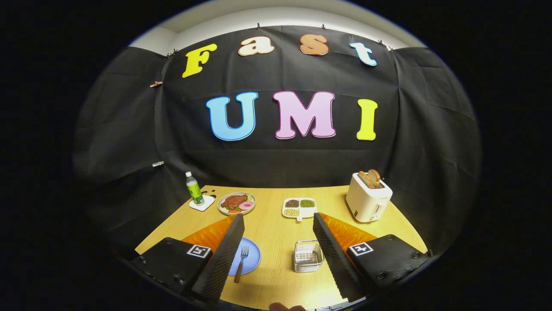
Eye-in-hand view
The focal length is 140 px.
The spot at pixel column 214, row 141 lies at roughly 85 cm from the camera.
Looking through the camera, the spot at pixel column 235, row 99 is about 78 cm away.
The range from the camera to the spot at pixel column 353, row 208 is 51 cm.
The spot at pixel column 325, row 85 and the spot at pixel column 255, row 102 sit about 44 cm from each other.
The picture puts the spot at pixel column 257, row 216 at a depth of 59 cm.
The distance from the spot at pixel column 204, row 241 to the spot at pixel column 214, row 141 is 87 cm.
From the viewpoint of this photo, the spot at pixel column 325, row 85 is 73 cm away.
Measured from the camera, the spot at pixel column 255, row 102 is 78 cm away.
